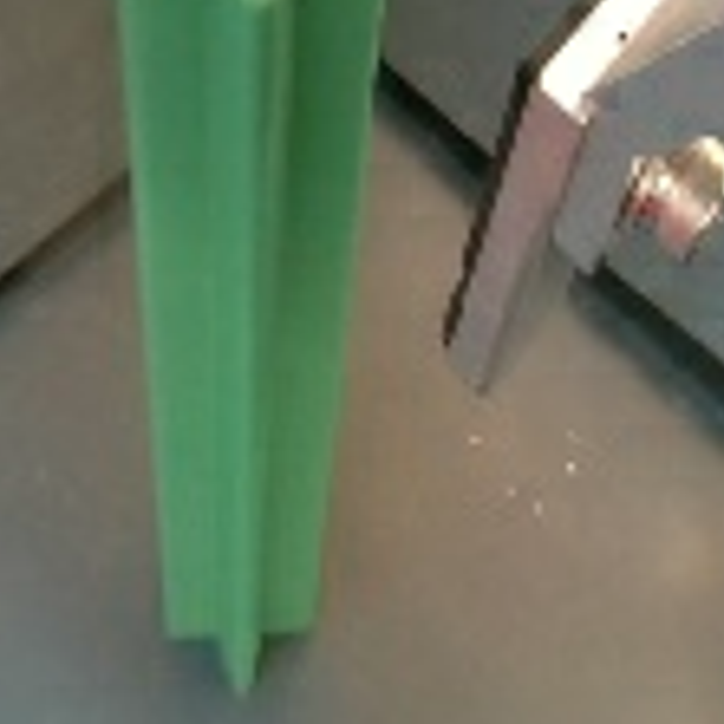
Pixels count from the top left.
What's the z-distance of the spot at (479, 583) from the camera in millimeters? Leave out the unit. 257
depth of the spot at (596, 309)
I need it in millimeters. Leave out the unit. 299
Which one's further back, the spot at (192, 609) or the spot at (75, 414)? spot at (75, 414)
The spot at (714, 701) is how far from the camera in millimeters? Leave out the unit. 250
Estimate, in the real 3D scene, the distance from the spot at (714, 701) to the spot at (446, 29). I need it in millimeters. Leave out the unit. 157
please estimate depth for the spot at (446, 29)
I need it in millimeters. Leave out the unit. 316
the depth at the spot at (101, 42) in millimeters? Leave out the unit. 287
